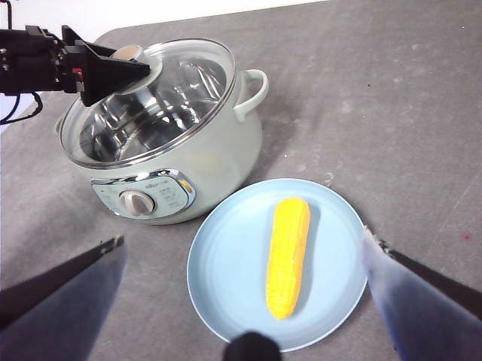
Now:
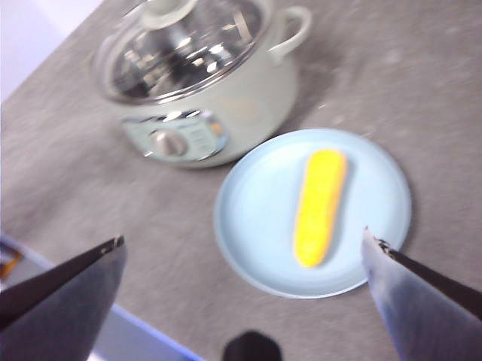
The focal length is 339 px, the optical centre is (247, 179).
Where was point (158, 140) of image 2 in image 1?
[127, 200]
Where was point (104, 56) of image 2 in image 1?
[71, 121]
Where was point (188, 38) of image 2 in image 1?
[156, 97]
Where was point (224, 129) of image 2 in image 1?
[192, 185]
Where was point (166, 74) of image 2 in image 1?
[134, 133]
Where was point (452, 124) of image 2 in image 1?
[404, 167]
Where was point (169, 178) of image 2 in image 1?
[139, 236]
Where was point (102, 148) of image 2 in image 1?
[70, 209]
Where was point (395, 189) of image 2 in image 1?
[358, 232]
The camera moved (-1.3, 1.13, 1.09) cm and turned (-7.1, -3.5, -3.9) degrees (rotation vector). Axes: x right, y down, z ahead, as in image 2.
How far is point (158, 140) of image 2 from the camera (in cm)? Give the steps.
Same point in image 1: (127, 200)
Lens distortion: small
With the camera's turn undone = (127, 200) rotated by (7.1, 3.5, 3.9) degrees = (150, 151)
Shift in y = 151 - 140 = 11 px
Pixels from centre = 151 - 179 = -28 px
Depth = (focal length * move down - pixels from centre * move ahead) / shift = (339 * 1.13 - (-28) * 1.09) / 11 = (383.07 - (-30.52)) / 11 = 413.59 / 11 = 37.6 cm
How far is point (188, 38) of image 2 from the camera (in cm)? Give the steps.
Same point in image 1: (156, 97)
Lens distortion: small
With the camera's turn undone = (156, 97) rotated by (7.1, 3.5, 3.9) degrees = (182, 47)
Shift in y = 47 - 38 = 9 px, too small to triangulate
Depth: about 49.8 cm
